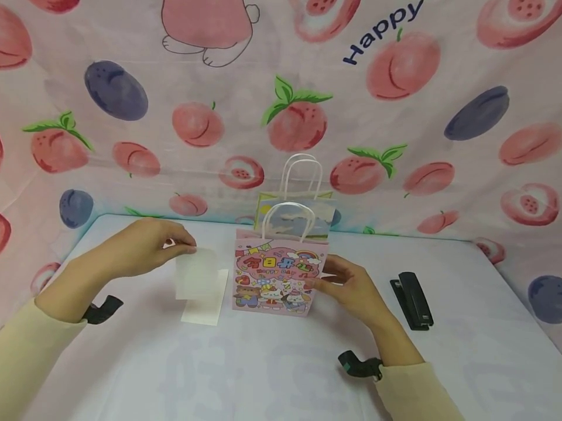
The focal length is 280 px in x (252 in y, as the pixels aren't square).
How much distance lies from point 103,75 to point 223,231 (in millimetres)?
405

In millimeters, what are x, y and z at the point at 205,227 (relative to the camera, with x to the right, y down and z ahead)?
(-184, 46, 668)

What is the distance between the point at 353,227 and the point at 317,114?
1.209 ft

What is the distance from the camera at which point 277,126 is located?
512mm

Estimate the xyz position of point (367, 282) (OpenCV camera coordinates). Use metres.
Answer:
(0.137, 0.129, 0.468)

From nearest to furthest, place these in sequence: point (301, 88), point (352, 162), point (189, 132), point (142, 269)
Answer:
point (142, 269) < point (301, 88) < point (189, 132) < point (352, 162)

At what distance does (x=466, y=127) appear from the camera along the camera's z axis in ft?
1.755

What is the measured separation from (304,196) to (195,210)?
30.4 cm

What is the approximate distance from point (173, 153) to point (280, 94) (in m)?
0.246

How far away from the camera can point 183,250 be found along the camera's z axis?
0.403 meters

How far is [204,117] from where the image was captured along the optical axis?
490 mm

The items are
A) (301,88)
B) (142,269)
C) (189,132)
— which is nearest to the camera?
(142,269)

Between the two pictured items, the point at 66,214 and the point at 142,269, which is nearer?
the point at 142,269

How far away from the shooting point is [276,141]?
1.761ft

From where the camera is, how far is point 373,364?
0.435 metres

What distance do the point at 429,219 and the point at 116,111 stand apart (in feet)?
2.410

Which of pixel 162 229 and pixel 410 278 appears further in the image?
pixel 410 278

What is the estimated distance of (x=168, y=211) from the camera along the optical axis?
69.5 cm

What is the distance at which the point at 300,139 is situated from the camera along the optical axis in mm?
537

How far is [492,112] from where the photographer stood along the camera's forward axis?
1.693ft

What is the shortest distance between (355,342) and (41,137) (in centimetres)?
72.6

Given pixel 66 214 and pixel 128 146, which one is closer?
pixel 128 146

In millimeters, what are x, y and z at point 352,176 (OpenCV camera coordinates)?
(144, -78, 596)
